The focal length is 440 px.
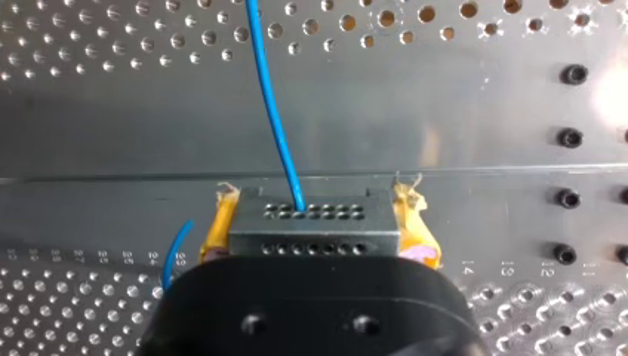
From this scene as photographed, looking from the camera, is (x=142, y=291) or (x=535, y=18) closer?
(x=535, y=18)

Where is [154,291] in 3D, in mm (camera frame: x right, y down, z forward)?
(-108, 74, 305)

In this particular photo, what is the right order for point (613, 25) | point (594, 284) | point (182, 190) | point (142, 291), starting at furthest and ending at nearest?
point (142, 291), point (182, 190), point (594, 284), point (613, 25)

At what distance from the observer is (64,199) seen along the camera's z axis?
0.306 meters

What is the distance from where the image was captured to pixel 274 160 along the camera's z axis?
0.859ft

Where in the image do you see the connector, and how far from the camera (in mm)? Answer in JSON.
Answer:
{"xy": [311, 226], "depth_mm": 106}

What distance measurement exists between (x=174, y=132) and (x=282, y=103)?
0.073 m

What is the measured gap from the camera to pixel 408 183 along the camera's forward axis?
24.6cm

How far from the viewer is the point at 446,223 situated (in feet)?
0.805

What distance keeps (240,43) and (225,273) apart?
195 mm

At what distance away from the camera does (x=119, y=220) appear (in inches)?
11.76

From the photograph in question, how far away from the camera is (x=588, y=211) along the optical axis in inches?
8.92

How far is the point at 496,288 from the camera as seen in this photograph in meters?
0.247

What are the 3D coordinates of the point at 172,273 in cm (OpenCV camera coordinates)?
(-9.4, 6.1, 29.8)

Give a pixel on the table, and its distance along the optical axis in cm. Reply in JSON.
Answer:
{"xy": [111, 119], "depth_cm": 28.2}

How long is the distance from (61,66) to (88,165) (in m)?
0.065

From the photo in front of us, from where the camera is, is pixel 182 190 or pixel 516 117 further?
pixel 182 190

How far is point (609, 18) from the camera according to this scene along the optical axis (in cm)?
20.6

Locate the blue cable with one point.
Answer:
[273, 111]

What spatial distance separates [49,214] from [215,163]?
0.135 meters
